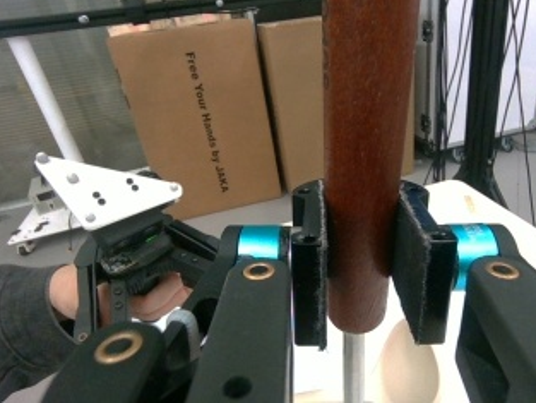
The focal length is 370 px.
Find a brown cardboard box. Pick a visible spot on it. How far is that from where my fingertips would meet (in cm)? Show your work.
Where the fingertips would meet: at (348, 218), depth ≈ 11.2 cm
Brown cardboard box: at (189, 69), depth ≈ 167.0 cm
Forward = object depth - fingertip depth = 167.0 - 11.2 = 155.8 cm
Right of the fingertips ≈ -59.3 cm
Down from the fingertips ≈ -57.8 cm
Distance = √(forward² + right² + down²) = √(155.8² + (-59.3)² + (-57.8)²) = 176.4 cm
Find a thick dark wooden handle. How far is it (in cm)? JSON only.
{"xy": [370, 18], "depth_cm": 7.2}
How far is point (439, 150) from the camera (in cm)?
136.5
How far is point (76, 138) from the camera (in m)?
2.441
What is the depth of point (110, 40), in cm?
155.2
